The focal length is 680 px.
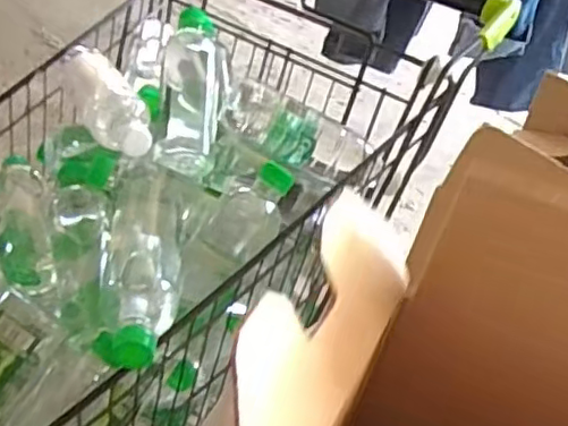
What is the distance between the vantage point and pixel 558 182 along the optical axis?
48.7 centimetres

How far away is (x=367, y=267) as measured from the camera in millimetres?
259

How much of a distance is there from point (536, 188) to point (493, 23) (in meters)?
0.341

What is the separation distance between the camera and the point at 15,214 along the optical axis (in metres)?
0.697

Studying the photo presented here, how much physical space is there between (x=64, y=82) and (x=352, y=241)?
2.114 feet

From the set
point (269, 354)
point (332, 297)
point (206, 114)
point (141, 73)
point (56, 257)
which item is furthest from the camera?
point (141, 73)

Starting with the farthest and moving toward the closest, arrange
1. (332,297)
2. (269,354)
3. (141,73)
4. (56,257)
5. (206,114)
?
(141,73), (206,114), (56,257), (332,297), (269,354)

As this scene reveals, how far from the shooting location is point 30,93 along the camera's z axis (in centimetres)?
77.6

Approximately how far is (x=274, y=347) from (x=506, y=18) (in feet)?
2.196

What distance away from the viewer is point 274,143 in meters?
0.768

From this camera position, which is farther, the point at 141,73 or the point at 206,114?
the point at 141,73

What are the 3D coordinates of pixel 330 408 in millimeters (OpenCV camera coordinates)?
(16, 70, 245)

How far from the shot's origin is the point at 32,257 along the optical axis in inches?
27.09

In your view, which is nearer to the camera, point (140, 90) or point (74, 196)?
point (74, 196)

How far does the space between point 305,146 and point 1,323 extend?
1.235 ft

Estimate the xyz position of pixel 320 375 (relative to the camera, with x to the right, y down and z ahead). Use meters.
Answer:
(0.012, 0.057, 0.238)

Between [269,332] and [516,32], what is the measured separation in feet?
5.483

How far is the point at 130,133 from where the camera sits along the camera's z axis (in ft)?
2.142

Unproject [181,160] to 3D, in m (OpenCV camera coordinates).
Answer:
(-0.110, -0.056, 0.722)

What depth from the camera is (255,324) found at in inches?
8.13

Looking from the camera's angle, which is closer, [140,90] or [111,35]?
[140,90]

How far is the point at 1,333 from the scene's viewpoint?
1.742 ft

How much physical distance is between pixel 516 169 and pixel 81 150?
0.464 metres
